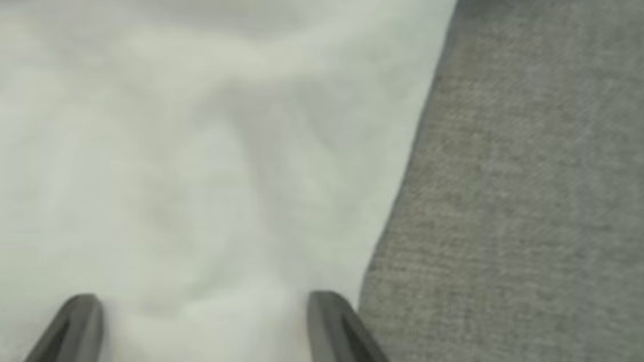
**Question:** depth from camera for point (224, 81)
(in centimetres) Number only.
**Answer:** 9.8

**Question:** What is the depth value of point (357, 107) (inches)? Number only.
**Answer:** 4.0

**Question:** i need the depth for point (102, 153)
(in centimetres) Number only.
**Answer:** 9.7

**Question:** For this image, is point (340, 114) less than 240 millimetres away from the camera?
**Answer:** yes

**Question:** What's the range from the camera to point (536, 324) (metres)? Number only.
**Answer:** 0.099

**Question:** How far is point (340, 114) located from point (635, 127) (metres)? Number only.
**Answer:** 0.054

